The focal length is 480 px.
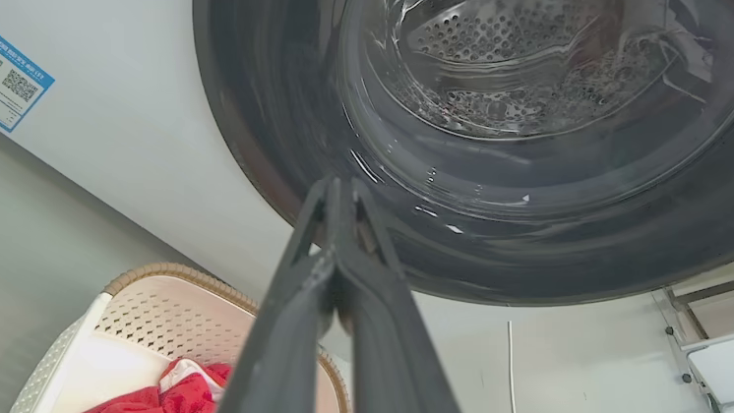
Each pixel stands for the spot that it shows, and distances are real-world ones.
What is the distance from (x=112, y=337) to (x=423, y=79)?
1.193 ft

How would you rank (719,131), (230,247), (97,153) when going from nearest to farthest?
(719,131) → (97,153) → (230,247)

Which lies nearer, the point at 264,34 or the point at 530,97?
the point at 264,34

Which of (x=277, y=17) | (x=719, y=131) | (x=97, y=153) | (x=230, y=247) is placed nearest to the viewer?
(x=277, y=17)

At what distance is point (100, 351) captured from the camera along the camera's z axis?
440mm

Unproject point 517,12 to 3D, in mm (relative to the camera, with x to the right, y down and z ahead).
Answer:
(109, -141, 344)

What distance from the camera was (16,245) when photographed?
425 millimetres

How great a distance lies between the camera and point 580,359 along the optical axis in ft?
4.905

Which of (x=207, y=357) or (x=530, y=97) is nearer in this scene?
(x=530, y=97)

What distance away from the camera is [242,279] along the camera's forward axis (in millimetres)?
558

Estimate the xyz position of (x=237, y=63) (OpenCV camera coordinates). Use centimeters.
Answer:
(-8.5, -9.3, 30.4)

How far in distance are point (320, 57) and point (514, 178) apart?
0.202 metres

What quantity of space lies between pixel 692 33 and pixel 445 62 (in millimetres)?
170

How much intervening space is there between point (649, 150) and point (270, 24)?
0.301 meters

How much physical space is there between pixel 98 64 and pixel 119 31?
0.040 m

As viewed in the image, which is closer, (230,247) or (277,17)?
(277,17)

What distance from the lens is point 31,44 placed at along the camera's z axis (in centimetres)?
33.4

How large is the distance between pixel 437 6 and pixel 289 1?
11.3 centimetres

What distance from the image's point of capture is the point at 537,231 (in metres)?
0.422

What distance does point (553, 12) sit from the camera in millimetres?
344

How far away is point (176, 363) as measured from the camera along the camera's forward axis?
0.476 metres

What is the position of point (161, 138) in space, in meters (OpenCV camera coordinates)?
(-0.174, -0.057, 0.396)

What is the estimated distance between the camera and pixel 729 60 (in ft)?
1.071
